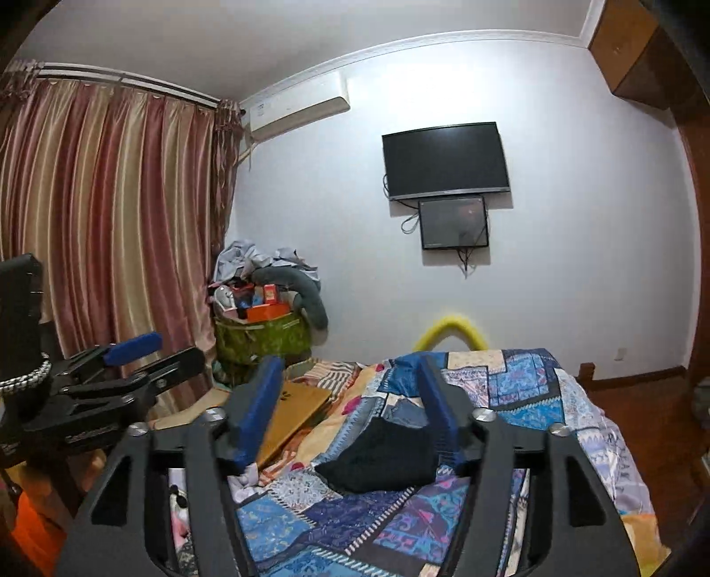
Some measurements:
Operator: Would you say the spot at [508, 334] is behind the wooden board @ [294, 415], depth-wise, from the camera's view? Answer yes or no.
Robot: yes
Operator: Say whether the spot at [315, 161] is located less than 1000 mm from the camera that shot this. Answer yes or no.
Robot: no
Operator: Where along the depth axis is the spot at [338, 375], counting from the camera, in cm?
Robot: around 117.2 cm
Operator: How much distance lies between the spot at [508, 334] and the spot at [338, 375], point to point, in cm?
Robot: around 108.0 cm
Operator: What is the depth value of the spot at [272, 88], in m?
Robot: around 1.799 m
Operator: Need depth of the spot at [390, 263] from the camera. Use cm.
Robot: around 172.9 cm
